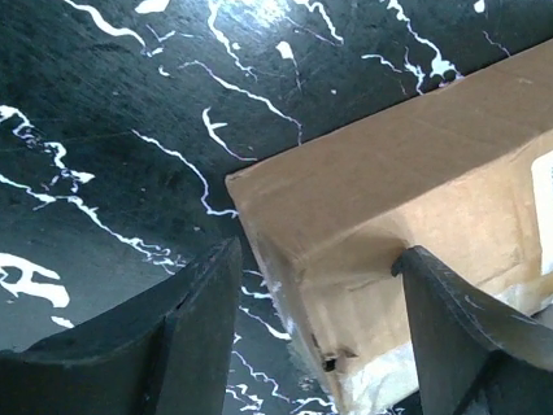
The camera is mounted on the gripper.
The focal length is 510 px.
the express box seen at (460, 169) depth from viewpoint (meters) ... 0.148
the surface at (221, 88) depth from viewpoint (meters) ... 0.185
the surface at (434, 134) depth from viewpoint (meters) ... 0.173
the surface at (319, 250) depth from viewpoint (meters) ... 0.138
